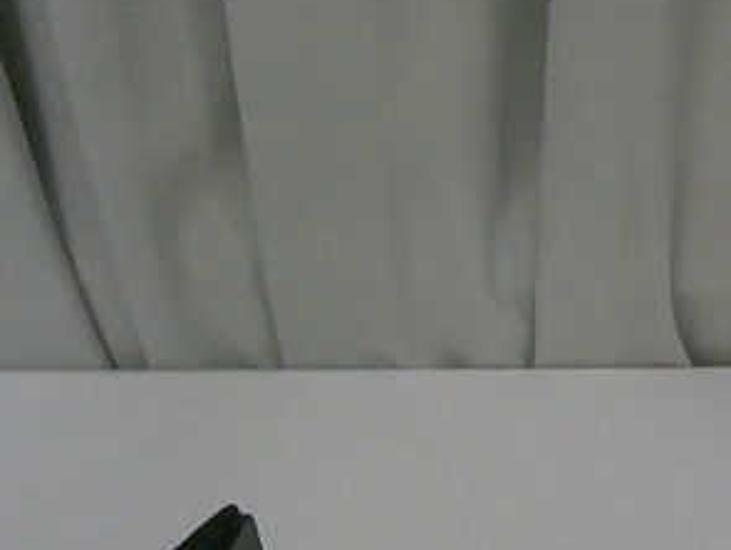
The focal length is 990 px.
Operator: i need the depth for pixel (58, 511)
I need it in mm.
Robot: 469 millimetres
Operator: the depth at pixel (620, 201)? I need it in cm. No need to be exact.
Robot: 44 centimetres
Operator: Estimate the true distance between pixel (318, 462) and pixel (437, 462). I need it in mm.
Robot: 57 millimetres
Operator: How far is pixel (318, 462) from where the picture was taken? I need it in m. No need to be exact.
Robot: 0.48 metres
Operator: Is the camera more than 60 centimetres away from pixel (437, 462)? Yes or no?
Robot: no
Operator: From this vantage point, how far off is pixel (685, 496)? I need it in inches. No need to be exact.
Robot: 17 inches
